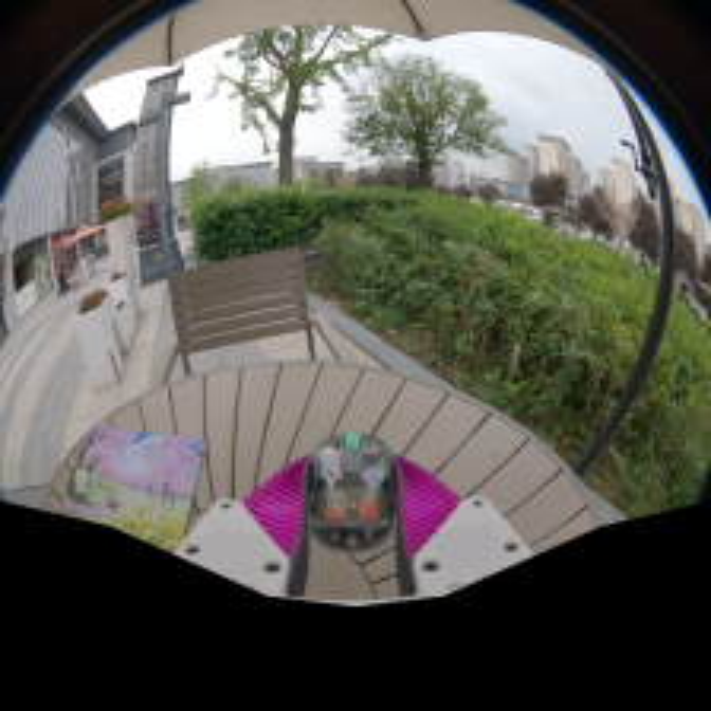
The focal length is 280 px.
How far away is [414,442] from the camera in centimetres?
34.4

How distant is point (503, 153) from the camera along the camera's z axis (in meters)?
4.45

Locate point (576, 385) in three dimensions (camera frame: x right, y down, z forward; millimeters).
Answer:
(1165, 165, 1112)

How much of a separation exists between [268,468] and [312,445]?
65 millimetres

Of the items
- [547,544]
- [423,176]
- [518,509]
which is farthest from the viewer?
[423,176]

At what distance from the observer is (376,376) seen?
1.527 ft

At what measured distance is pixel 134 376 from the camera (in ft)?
5.51

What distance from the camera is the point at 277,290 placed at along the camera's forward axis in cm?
93.0

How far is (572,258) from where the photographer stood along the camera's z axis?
161.7 centimetres

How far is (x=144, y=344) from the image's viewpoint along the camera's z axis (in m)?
2.11

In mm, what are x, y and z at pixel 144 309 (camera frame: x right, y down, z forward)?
(-2891, -615, 2932)

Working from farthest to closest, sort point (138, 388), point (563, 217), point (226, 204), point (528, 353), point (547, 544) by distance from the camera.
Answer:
point (563, 217) > point (226, 204) > point (138, 388) > point (528, 353) > point (547, 544)

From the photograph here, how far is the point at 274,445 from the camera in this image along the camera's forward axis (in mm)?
339

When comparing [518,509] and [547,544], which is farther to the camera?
[518,509]

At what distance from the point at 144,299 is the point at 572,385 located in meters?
5.02

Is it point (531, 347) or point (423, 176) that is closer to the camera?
point (531, 347)

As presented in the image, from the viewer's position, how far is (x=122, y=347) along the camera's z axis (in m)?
1.86

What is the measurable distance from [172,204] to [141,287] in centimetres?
163.6

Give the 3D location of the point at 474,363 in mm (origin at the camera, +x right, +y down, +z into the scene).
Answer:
(768, 58, 1687)

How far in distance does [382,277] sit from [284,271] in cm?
152.5

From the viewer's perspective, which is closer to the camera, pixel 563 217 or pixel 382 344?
pixel 382 344

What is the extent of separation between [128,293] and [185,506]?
3.36 meters

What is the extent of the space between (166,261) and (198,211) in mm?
1672
